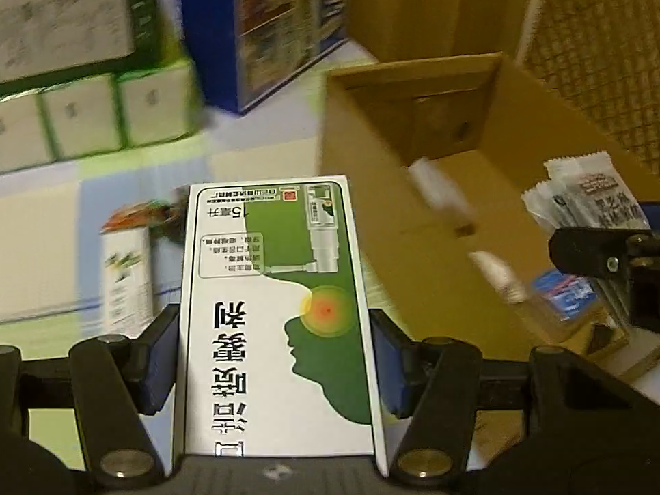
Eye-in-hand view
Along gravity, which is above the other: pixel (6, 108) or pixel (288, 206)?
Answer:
pixel (288, 206)
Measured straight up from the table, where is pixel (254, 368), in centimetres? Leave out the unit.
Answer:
23
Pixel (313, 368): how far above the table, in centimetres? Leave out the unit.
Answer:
23
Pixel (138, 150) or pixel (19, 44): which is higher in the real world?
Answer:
pixel (19, 44)
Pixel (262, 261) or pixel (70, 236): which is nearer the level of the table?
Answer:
pixel (70, 236)
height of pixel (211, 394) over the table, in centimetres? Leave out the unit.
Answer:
23
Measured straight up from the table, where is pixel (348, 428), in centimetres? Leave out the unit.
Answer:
23
